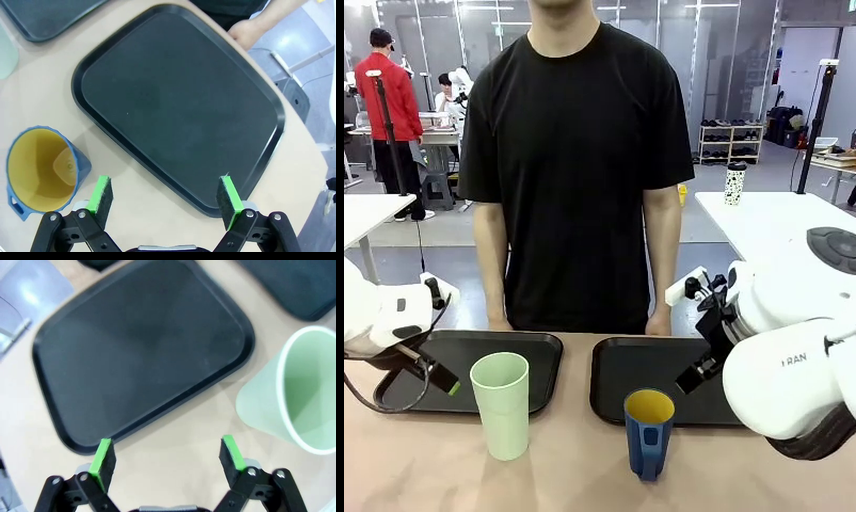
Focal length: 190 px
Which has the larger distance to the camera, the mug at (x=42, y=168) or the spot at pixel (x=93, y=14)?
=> The more distant is the spot at pixel (x=93, y=14).
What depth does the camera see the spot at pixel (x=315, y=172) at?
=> About 14.4 inches.
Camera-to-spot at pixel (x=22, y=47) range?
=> 9.5 inches.
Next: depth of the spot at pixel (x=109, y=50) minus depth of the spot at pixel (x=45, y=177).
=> 2.9 inches farther.
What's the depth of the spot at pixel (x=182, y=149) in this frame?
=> 11.3 inches from the camera.
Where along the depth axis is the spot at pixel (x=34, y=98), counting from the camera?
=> Approximately 9.6 inches.
